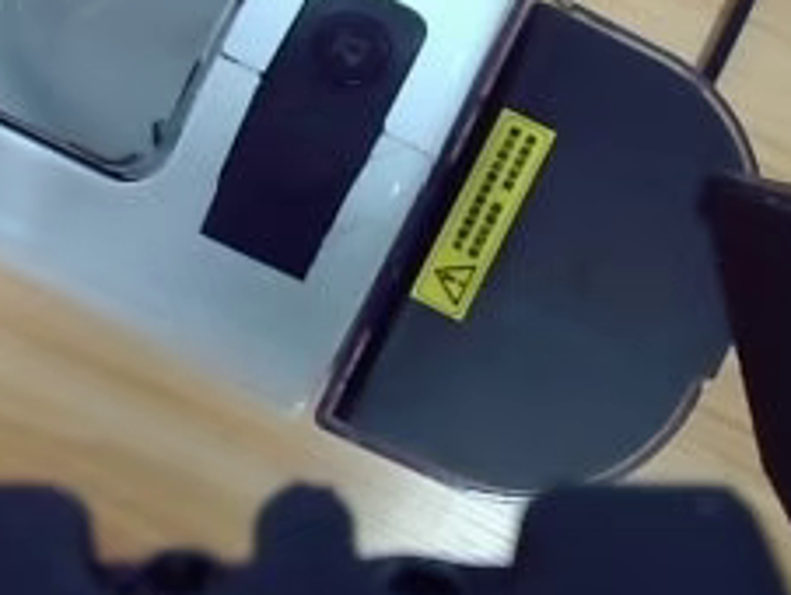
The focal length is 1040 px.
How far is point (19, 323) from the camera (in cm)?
39.0
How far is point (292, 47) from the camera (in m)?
0.169
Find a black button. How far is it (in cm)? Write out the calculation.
Position in the image: (313, 117)
Edge pixels: (256, 95), (368, 152)
Size in the image = sqrt((368 - 256)^2 + (152 - 95)^2) = 126 px
Real size ≈ 2.0 cm
Depth = focal length * real size / size in the image = 1040 * 2.0 / 126 = 16.5 cm
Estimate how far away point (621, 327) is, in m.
0.217
